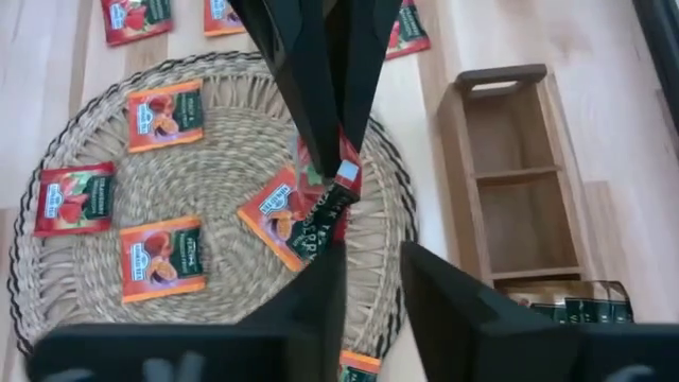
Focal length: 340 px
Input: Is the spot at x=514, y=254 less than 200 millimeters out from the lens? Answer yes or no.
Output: No
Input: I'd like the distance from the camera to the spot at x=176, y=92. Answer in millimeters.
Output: Approximately 342 millimeters
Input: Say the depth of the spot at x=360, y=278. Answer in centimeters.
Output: Approximately 29.6 centimeters
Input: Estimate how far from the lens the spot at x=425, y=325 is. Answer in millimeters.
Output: Approximately 83 millimeters
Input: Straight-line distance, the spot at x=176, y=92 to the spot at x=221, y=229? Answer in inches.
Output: Approximately 5.8 inches
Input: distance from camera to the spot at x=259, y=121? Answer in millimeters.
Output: Approximately 336 millimeters
